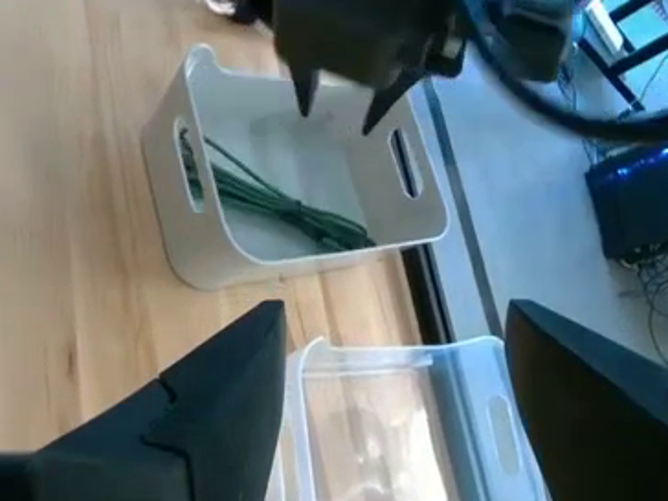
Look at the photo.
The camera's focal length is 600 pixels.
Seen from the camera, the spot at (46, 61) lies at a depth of 15 in.
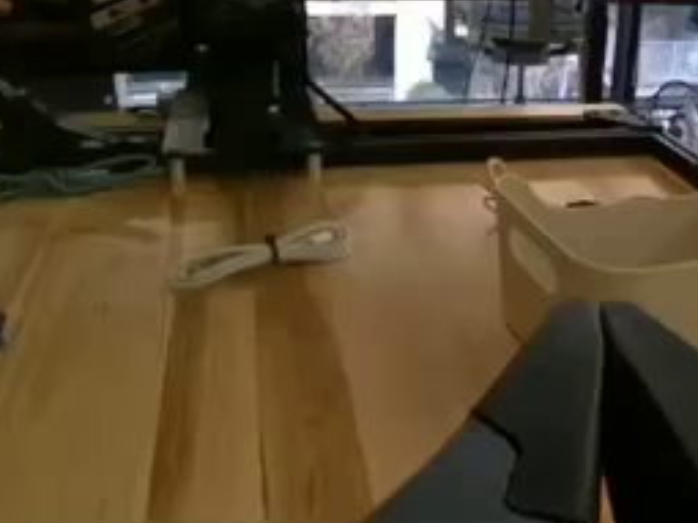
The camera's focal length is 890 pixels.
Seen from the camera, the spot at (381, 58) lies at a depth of 131 in.
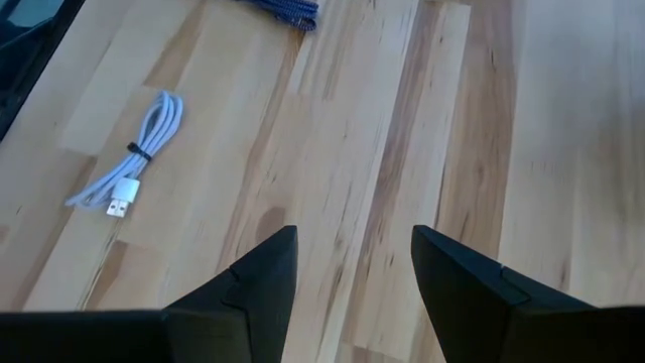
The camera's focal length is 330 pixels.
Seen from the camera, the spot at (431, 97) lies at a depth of 10 in.
